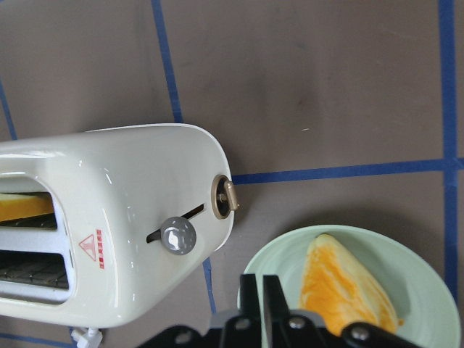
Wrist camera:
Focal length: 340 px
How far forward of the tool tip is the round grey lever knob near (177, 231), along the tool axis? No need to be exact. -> 5 cm
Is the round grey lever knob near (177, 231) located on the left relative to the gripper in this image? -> yes
